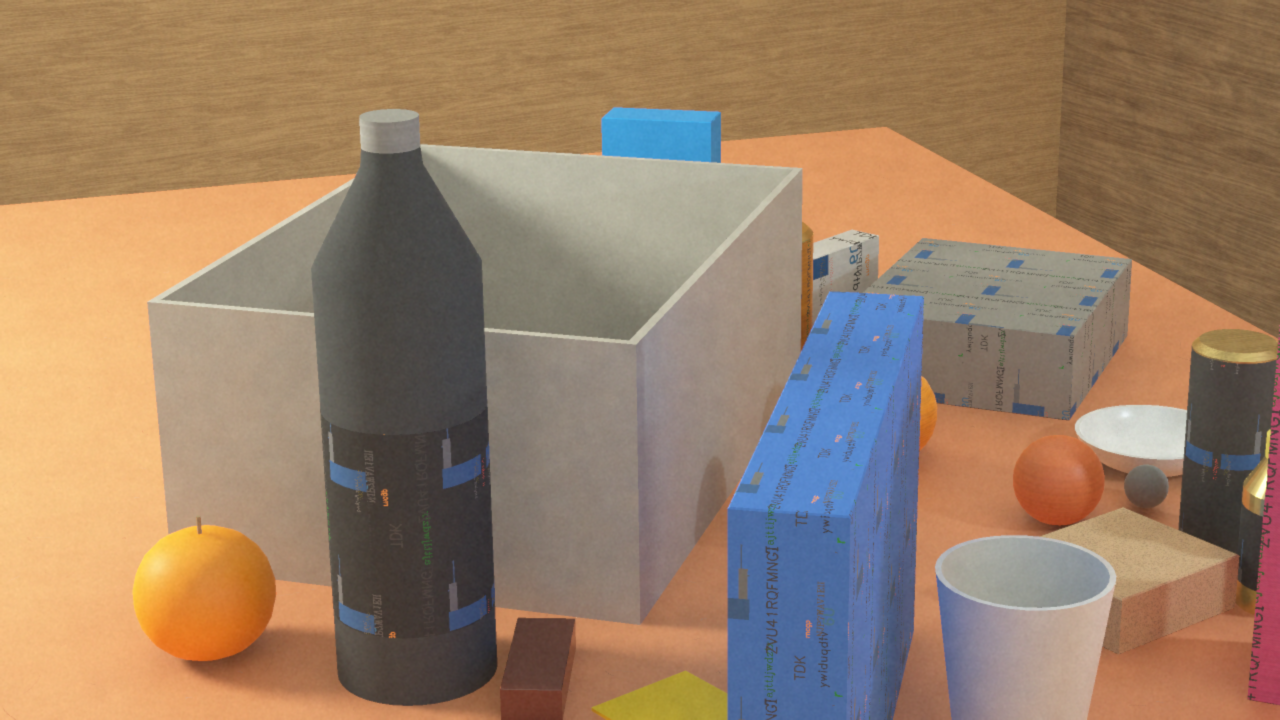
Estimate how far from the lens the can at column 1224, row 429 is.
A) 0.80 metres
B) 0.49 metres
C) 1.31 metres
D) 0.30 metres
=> C
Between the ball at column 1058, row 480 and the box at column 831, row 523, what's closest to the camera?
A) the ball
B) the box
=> B
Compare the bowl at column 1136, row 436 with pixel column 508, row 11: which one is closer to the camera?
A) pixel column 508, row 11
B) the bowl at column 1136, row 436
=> B
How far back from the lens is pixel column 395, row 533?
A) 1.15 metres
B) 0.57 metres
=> A
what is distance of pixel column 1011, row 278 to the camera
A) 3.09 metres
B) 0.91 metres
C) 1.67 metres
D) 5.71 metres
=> C
